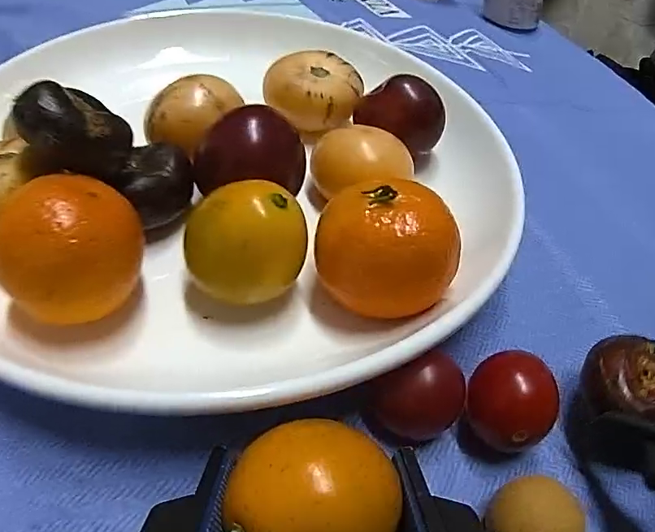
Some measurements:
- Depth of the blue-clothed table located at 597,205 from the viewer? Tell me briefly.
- That's 25.5cm.
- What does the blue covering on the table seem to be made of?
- Woven fabric
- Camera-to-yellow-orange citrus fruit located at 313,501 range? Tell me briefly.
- Depth: 8.7cm.
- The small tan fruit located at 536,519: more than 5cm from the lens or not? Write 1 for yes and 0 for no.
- 1
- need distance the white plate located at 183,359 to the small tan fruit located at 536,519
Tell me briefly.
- Around 10.9cm, point to point.
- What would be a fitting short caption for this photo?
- Gripper handling assorted round fruits
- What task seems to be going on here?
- A gripper is picking up or moving round, fruit-like items at a table with a plate of them.
